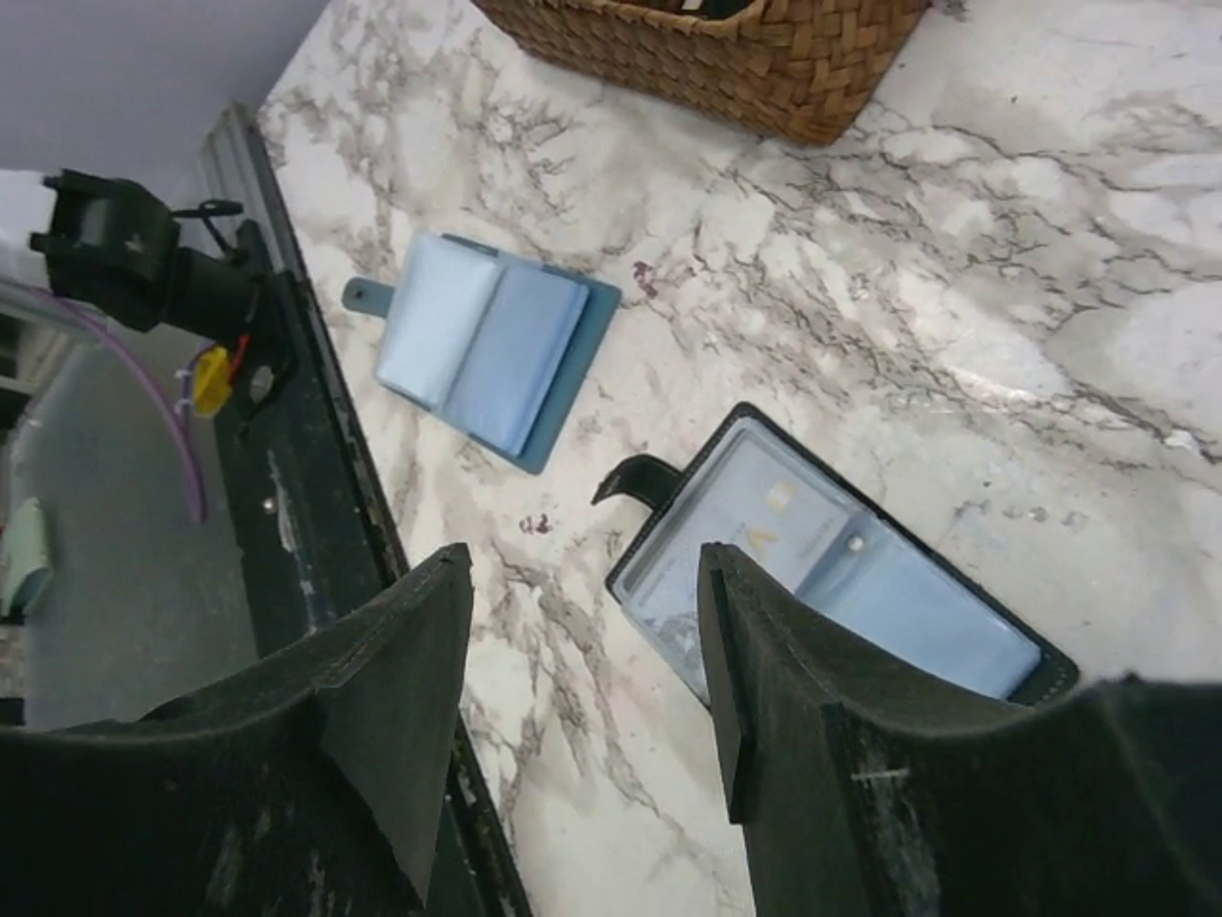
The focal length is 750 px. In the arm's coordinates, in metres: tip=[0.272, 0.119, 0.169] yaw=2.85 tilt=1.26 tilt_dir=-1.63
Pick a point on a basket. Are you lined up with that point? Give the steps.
Basket: at (791, 67)
Where the gripper would land if lowered vertically: (860, 626)
Error right in the picture ≈ 0.016 m, ignoring height (the point only appears left of the landing spot because of the viewpoint)
Error up in the picture ≈ 0.204 m
Picture right, in the arm's axes = (cos(yaw), sin(yaw)) = (cos(2.85), sin(2.85)) = (-0.958, 0.287)
Picture up, in the arm's axes = (-sin(yaw), cos(yaw)) = (-0.287, -0.958)
Move = error right · picture right + error up · picture up = 0.016 · (-0.958, 0.287) + 0.204 · (-0.287, -0.958) = (-0.074, -0.191) m
Target = tip + move = (0.272, 0.119) + (-0.074, -0.191) = (0.198, -0.072) m
Distance to move = √((-0.074)² + (-0.191)²) = 0.205 m
Lined up (within 0.02 m)? 0.205 ≥ 0.02, so no
